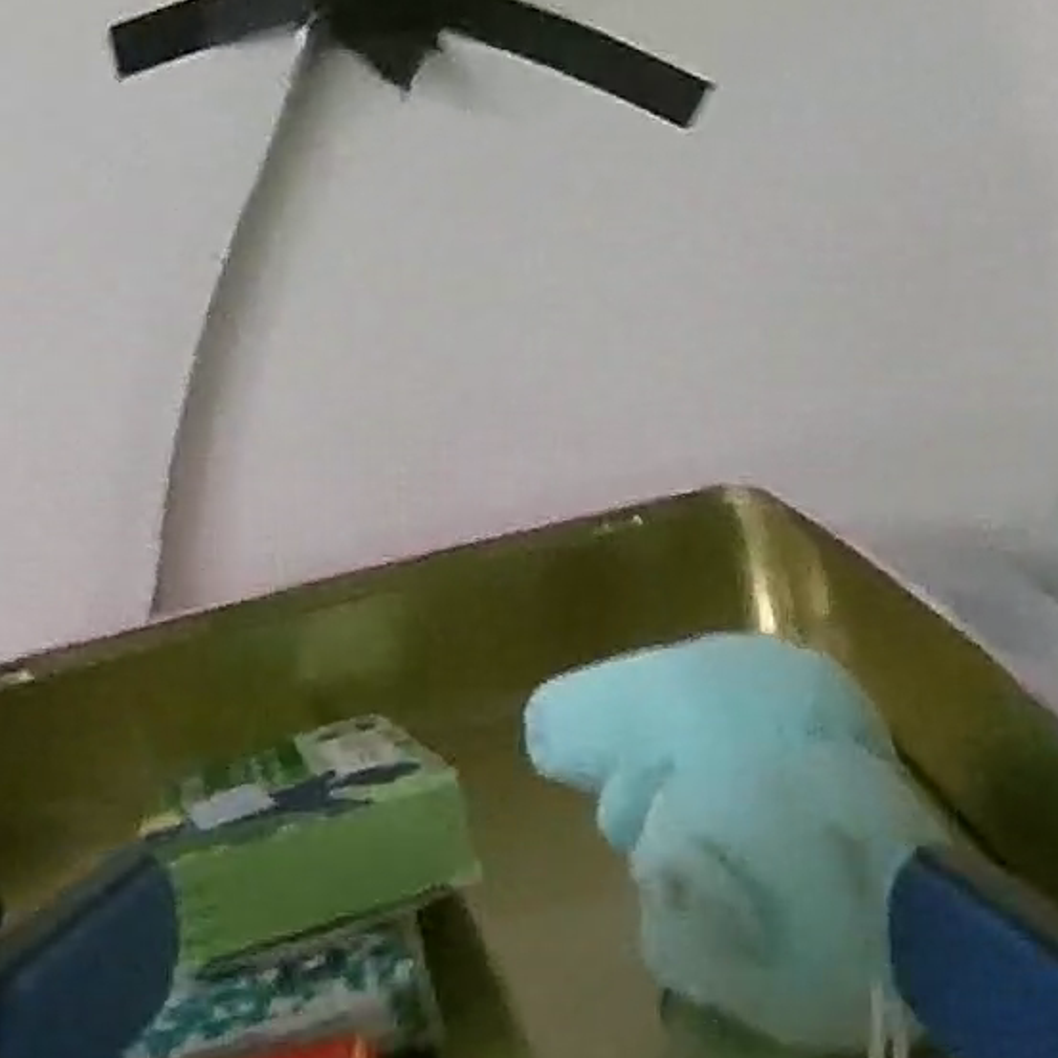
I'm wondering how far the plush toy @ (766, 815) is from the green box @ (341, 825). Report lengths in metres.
about 0.106m

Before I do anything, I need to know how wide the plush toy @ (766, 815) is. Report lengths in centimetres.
about 5.9cm

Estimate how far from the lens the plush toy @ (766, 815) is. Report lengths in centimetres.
about 26.3cm

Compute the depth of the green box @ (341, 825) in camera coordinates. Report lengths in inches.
about 12.6in

